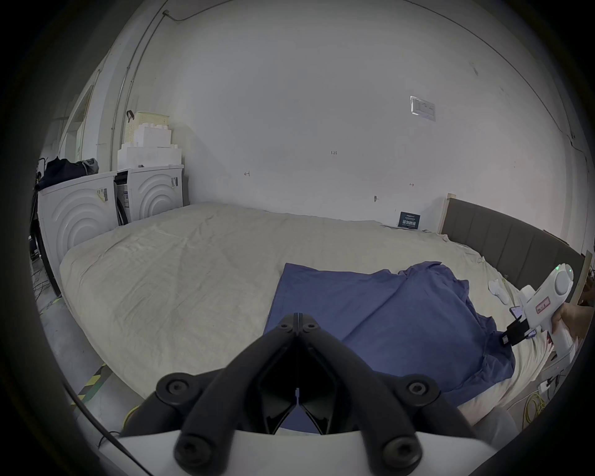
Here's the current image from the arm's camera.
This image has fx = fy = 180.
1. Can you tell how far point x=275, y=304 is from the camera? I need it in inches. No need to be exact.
Approx. 14 in.
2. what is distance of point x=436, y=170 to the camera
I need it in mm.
Approx. 995 mm.
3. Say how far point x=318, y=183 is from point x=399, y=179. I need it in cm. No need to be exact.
Approx. 60 cm.
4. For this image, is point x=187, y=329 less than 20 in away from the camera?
Yep.
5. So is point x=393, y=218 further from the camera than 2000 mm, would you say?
Nope.
